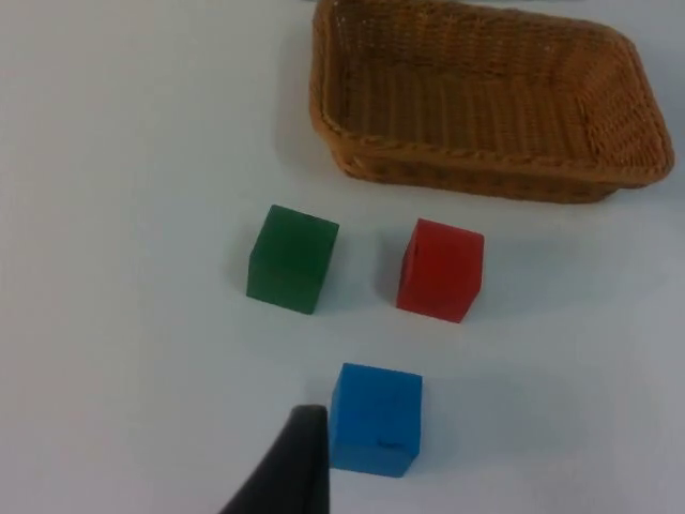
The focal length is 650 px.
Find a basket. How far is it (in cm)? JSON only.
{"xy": [353, 145], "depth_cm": 47.9}
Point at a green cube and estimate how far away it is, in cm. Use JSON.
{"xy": [291, 258], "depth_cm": 43.2}
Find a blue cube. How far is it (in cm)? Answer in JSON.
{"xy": [375, 419], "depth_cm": 37.9}
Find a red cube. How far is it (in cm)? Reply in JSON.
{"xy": [439, 269], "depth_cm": 44.7}
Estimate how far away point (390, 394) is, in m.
0.389
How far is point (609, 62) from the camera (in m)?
0.607
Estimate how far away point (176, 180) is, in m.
0.515
